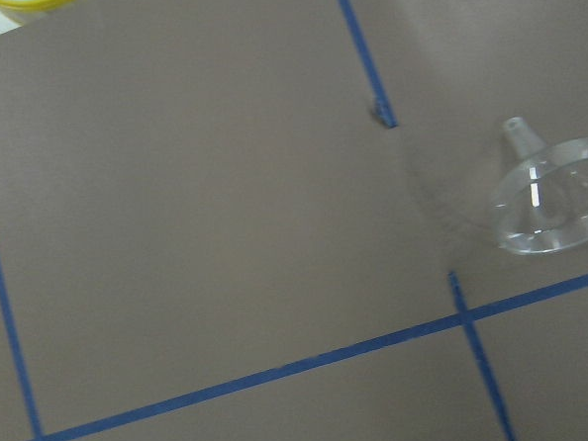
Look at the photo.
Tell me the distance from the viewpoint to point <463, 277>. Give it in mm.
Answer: 389mm
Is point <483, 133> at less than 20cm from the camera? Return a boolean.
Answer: false
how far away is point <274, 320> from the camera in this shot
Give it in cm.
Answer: 40.3cm
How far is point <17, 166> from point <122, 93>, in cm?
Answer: 12.6cm
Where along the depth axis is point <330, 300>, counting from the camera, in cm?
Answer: 39.9cm
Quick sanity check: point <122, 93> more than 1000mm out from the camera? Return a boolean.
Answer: false
